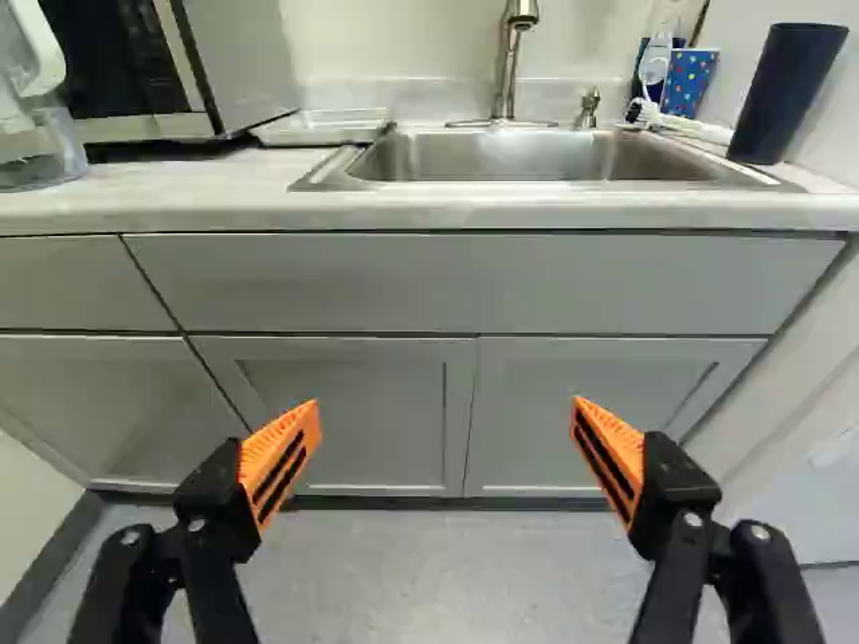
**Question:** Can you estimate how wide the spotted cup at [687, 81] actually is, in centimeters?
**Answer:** 8

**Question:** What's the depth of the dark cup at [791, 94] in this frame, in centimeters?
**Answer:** 41

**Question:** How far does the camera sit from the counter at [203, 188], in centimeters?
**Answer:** 40

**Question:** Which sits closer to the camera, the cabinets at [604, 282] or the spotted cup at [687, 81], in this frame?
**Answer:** cabinets

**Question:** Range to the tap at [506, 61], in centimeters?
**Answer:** 64

